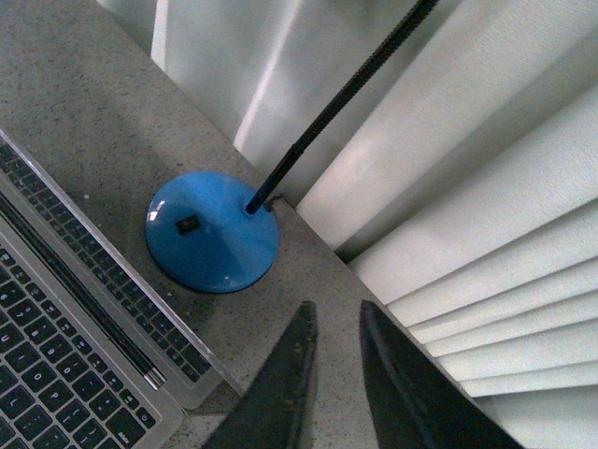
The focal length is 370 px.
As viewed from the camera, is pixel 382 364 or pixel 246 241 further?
pixel 246 241

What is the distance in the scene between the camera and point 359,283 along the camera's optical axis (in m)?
0.45

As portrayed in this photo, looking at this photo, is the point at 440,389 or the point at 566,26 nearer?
the point at 440,389

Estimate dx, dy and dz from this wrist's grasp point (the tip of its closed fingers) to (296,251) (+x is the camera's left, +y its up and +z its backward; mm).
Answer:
(11, -3, -332)

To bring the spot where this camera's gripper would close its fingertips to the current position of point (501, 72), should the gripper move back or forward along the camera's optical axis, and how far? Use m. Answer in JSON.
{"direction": "forward", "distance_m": 0.146}

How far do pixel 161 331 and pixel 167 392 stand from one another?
0.05 metres

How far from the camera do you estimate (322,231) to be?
451 millimetres

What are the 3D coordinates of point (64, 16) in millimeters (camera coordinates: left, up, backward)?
(292, 264, -457)

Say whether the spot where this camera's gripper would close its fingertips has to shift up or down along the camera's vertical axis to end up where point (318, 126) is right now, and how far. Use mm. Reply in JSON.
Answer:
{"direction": "up", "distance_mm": 100}

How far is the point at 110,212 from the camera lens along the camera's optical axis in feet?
1.18

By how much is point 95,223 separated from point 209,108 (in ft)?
0.73

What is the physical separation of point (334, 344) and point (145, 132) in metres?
0.41

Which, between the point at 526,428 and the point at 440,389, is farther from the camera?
the point at 526,428

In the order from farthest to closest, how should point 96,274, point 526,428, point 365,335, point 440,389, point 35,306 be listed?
point 526,428 → point 96,274 → point 35,306 → point 365,335 → point 440,389

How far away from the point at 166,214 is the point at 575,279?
35.4cm

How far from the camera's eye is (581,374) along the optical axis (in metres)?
0.32

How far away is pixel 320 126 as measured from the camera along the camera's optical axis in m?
0.28

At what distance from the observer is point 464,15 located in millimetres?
244

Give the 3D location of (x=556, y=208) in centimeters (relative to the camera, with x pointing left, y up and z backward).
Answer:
(-17.7, 1.4, -25.4)

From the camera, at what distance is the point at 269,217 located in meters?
0.42

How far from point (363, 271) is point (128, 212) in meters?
0.27

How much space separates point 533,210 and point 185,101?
1.326 ft

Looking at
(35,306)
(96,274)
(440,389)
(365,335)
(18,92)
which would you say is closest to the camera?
(440,389)

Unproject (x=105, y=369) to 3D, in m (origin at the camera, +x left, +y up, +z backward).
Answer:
(0.153, -0.110, -0.290)

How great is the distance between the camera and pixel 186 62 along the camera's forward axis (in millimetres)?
459

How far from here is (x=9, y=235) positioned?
0.31 m

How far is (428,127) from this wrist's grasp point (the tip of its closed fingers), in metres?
0.24
